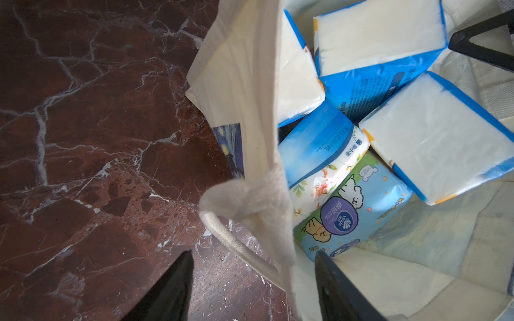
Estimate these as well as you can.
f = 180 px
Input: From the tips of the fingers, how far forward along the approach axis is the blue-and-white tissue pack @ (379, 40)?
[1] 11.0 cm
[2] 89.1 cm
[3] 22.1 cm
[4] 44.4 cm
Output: 1
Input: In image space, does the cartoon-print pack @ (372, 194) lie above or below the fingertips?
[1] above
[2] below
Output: 1
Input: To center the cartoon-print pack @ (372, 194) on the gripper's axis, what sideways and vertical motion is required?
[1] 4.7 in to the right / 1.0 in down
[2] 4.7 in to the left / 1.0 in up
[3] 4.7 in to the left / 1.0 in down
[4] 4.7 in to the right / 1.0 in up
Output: 1
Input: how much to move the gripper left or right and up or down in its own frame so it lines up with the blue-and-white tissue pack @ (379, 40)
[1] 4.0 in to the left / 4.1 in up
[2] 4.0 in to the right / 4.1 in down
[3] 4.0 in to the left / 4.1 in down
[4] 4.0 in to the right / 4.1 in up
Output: 4
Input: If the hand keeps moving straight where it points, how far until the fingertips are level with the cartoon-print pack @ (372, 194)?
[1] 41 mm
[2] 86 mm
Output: 2
